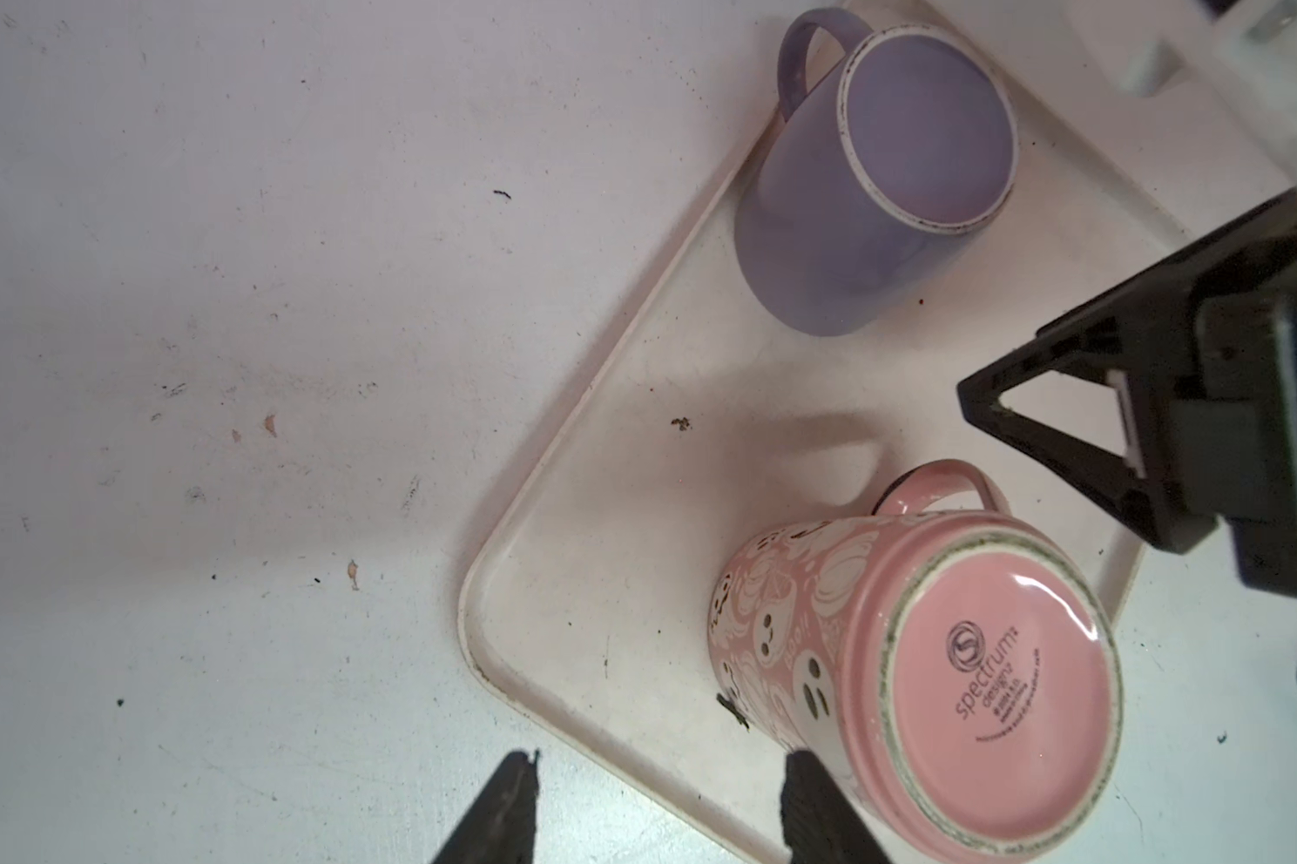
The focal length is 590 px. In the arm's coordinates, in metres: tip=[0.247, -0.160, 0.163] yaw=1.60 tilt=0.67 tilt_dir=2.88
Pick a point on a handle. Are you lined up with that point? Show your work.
Handle: pixel (837, 21)
Going straight down, the gripper lands at: (571, 657)
Gap right in the image ≈ 0.093 m
Gap up in the image ≈ 0.231 m
Image right, in the arm's axes = (cos(yaw), sin(yaw)) = (cos(1.60), sin(1.60)) = (-0.029, 1.000)
Image up, in the arm's axes = (-sin(yaw), cos(yaw)) = (-1.000, -0.029)
Move = gap right · image right + gap up · image up = 0.093 · (-0.029, 1.000) + 0.231 · (-1.000, -0.029) = (-0.234, 0.086) m
Target = tip + move = (0.247, -0.160) + (-0.234, 0.086) = (0.013, -0.074) m
Length of the move = √((-0.234)² + 0.086²) = 0.249 m
Lined up (within 0.02 m)? 0.249 ≥ 0.02, so no
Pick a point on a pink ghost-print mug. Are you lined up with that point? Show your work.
Pink ghost-print mug: pixel (907, 634)
Going straight down, the gripper lands at: (571, 657)
Gap right in the image ≈ 0.068 m
Gap up in the image ≈ 0.018 m
Image right, in the arm's axes = (cos(yaw), sin(yaw)) = (cos(1.60), sin(1.60)) = (-0.029, 1.000)
Image up, in the arm's axes = (-sin(yaw), cos(yaw)) = (-1.000, -0.029)
Move = gap right · image right + gap up · image up = 0.068 · (-0.029, 1.000) + 0.018 · (-1.000, -0.029) = (-0.020, 0.067) m
Target = tip + move = (0.247, -0.160) + (-0.020, 0.067) = (0.227, -0.093) m
Length of the move = √((-0.020)² + 0.067²) = 0.070 m
Lined up (within 0.02 m)? 0.070 ≥ 0.02, so no
